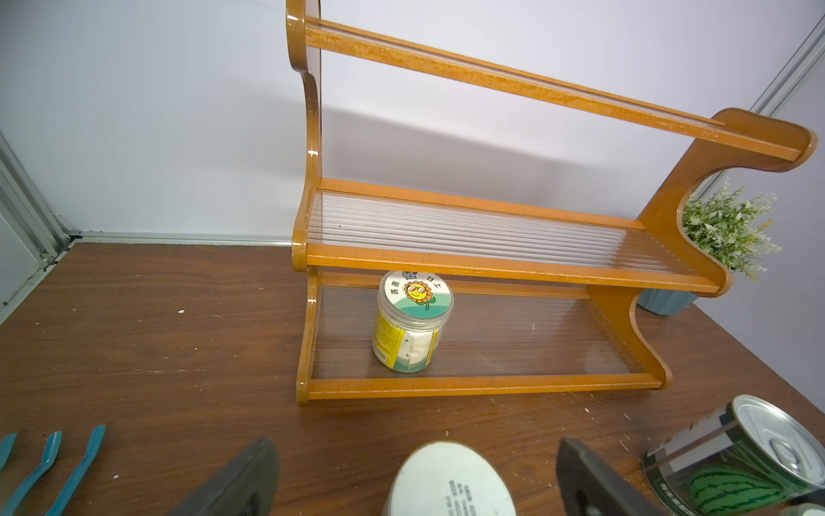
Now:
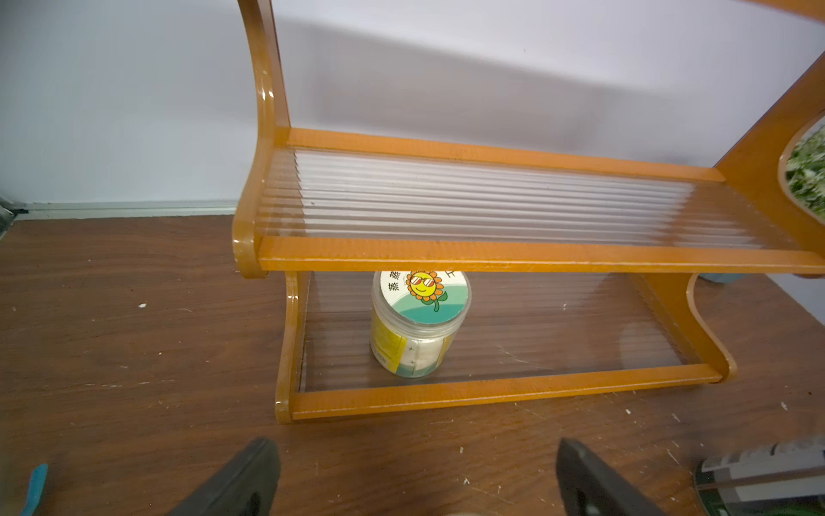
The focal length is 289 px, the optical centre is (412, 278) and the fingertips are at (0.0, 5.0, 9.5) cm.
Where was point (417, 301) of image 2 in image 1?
[413, 302]
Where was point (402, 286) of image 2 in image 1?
[401, 292]
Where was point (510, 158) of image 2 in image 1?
[481, 205]
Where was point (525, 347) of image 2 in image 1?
[500, 355]
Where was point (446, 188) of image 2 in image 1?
[434, 222]
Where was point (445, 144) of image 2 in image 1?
[434, 193]
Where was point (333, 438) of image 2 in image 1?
[340, 419]
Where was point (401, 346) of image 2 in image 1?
[398, 339]
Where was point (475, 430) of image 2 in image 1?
[458, 418]
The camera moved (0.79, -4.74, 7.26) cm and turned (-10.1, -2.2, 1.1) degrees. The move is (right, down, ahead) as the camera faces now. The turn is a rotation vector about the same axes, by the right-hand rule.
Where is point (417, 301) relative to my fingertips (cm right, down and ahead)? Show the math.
In image 1: (413, 302)
Lens distortion: small
Without the rotation = (413, 302) rotated by (10.1, 2.2, -1.1) degrees = (424, 251)
Disparity in y = 251 − 301 = -50 px
Pixels from centre = 251 − 278 = -27 px
Depth = (focal length × move down − pixels from centre × move ahead) / disparity = (289 × (-4.74) − (-27) × 7.26) / (-50) = (-1369.86 − (-196.02)) / (-50) = -1173.84 / (-50) = 23.5 cm
Right of the camera = (x − centre x) × depth / focal length = (417 − 412) × 23.5 / 289 = 0.4 cm
Down from the camera = (y − centre y) × depth / focal length = (301 − 278) × 23.5 / 289 = 1.9 cm
From the fingertips = (right, down, depth) − fingertips = (0.4, 1.9, 23.5) − (0.0, 5.0, 9.5) = (0.4, -3.1, 14.0) cm
Between the fingers? no
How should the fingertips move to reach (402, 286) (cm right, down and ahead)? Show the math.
In image 1: (401, 292)
Lens distortion: small
Without the rotation = (401, 292) rotated by (10.1, 2.2, -1.1) degrees = (412, 241)
Disparity in y = 241 − 286 = -45 px
Pixels from centre = 241 − 278 = -37 px
Depth = (focal length × move down − pixels from centre × move ahead) / disparity = (289 × (-4.74) − (-37) × 7.26) / (-45) = (-1369.86 − (-268.62)) / (-45) = -1101.24 / (-45) = 24.5 cm
Right of the camera = (x − centre x) × depth / focal length = (402 − 412) × 24.5 / 289 = -0.8 cm
Down from the camera = (y − centre y) × depth / focal length = (286 − 278) × 24.5 / 289 = 0.7 cm
From the fingertips = (right, down, depth) − fingertips = (-0.8, 0.7, 24.5) − (0.0, 5.0, 9.5) = (-0.8, -4.3, 15.0) cm
Between the fingers? no
